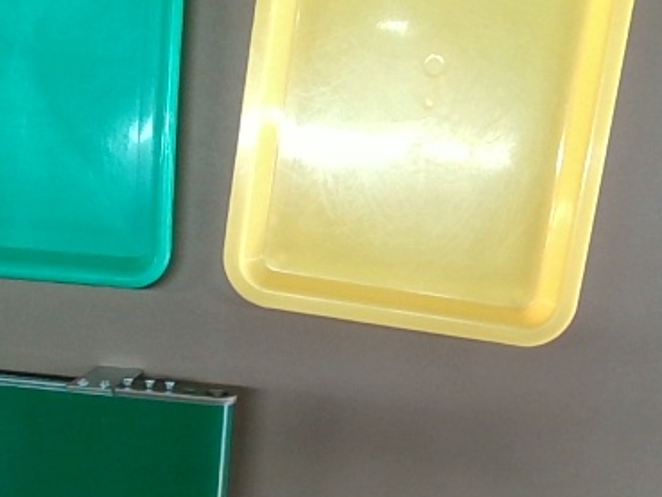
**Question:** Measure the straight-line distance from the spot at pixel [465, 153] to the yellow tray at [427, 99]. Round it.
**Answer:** 0.05 m.

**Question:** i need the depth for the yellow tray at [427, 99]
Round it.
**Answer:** 0.53 m.

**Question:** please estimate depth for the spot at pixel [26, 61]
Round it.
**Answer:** 0.55 m.

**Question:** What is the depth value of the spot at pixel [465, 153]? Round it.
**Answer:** 0.53 m.

